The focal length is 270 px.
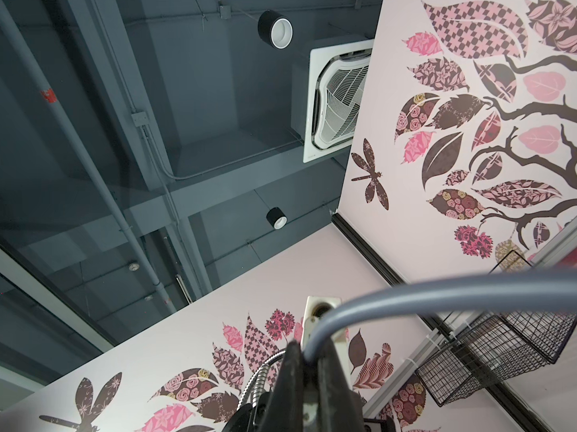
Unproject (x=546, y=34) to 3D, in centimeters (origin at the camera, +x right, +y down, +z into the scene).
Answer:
(40.6, -26.6, 37.4)

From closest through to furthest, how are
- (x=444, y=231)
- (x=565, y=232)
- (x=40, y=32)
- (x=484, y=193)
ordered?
(x=565, y=232)
(x=484, y=193)
(x=444, y=231)
(x=40, y=32)

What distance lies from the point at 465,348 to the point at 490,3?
30.26 inches

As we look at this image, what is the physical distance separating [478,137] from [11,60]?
2.887 m

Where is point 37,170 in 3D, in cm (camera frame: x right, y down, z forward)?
(-216.7, -37.6, 251.4)

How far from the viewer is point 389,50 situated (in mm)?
618

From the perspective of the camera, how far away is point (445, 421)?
2.153ft

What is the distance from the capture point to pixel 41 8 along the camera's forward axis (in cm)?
195.2

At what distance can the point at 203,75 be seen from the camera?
9.124 feet

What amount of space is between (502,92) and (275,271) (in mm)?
785

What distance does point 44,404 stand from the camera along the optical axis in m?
0.734

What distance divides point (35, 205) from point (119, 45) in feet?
5.205

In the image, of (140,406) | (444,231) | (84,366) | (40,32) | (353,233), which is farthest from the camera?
(40,32)

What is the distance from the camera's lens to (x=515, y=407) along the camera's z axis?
0.648 metres

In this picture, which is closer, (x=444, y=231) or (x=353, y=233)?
(x=444, y=231)

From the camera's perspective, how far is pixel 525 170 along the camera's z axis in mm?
465

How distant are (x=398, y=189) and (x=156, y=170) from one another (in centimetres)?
231.9

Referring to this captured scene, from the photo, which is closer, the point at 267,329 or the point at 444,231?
the point at 444,231

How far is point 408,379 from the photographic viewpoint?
715 millimetres

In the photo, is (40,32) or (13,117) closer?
(40,32)

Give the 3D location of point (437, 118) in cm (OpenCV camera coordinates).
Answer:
(34.2, -21.0, 57.5)

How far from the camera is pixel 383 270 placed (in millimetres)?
907

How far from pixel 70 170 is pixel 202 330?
2.612 metres
